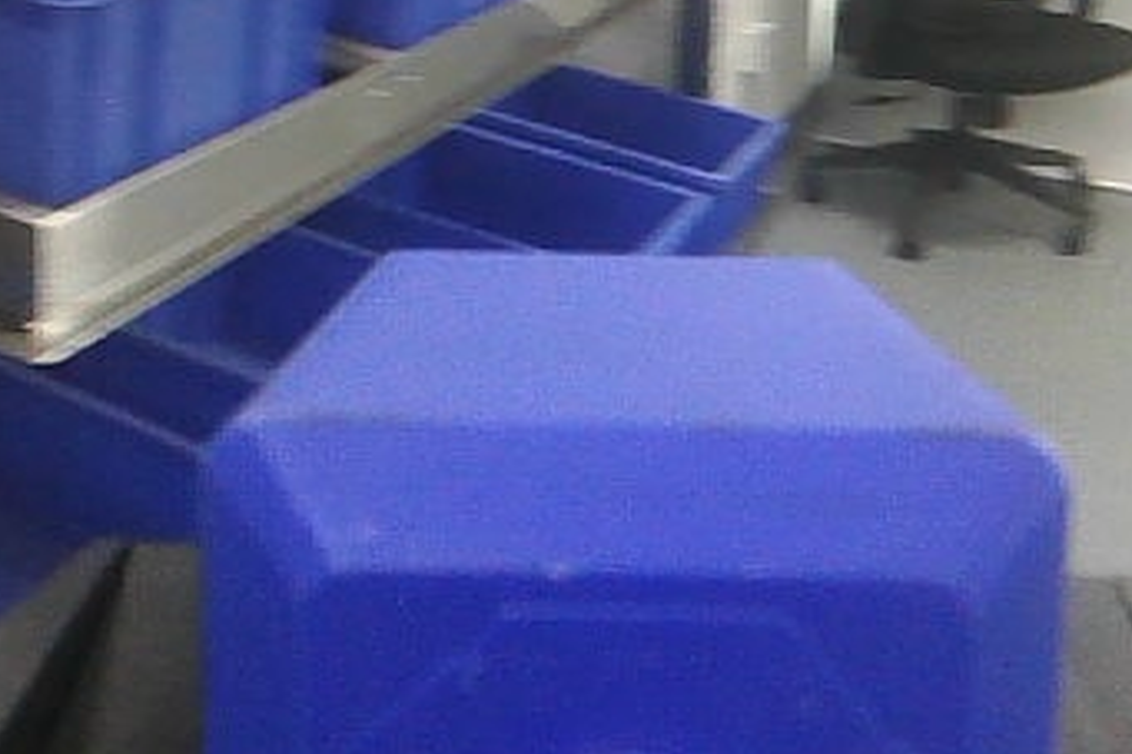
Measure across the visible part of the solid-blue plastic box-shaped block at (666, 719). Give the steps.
Actual size: about 4.4 cm
Opposite edges: (204, 719), (1057, 719)
Apparent size = 1057 - 204 = 853 px
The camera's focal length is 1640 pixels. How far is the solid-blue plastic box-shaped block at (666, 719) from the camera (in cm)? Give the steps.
Distance from the camera = focal length * actual size / apparent size = 1640 * 4.4 / 853 = 8.5 cm
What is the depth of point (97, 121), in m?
1.038
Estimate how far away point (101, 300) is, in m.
1.100
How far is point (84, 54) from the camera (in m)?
1.002
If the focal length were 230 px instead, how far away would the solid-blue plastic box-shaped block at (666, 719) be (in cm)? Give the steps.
Distance from the camera = focal length * actual size / apparent size = 230 * 4.4 / 853 = 1.2 cm
